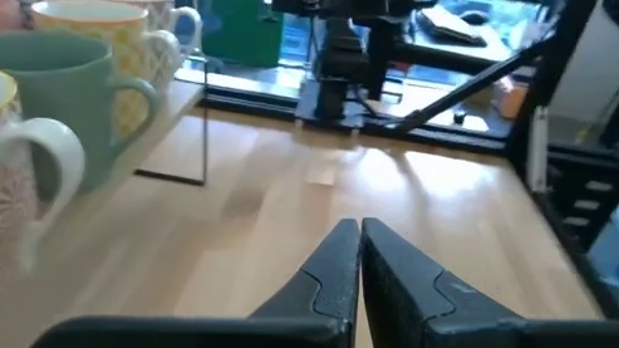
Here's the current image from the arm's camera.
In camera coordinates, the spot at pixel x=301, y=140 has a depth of 73.3 cm.
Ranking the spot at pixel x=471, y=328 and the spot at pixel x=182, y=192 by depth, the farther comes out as the spot at pixel x=182, y=192.
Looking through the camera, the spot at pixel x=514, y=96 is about 77.4 cm away.
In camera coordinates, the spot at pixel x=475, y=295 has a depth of 6.6 cm.
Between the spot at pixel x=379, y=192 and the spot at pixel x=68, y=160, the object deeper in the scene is the spot at pixel x=379, y=192.
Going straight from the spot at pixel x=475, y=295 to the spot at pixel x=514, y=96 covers 81.8 cm.
